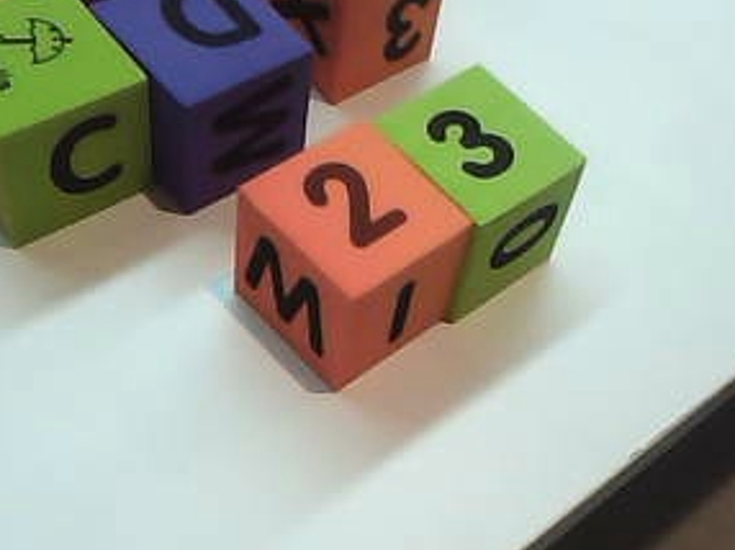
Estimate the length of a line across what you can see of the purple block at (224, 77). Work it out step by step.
True span ≈ 5.3 cm
Edge pixels: (150, 104), (307, 47)
Apparent span = √((307 - 150)² + (104 - 47)²) = 167 px
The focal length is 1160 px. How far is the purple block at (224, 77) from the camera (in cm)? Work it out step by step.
Distance from the camera = focal length · true span / apparent span = 1160 · 5.3 / 167 = 36.8 cm
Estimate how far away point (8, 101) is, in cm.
34.0
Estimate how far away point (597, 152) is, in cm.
44.7
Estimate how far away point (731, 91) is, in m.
0.48
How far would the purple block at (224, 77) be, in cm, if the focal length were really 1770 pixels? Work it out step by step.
Distance from the camera = focal length · true span / apparent span = 1770 · 5.3 / 167 = 56.2 cm
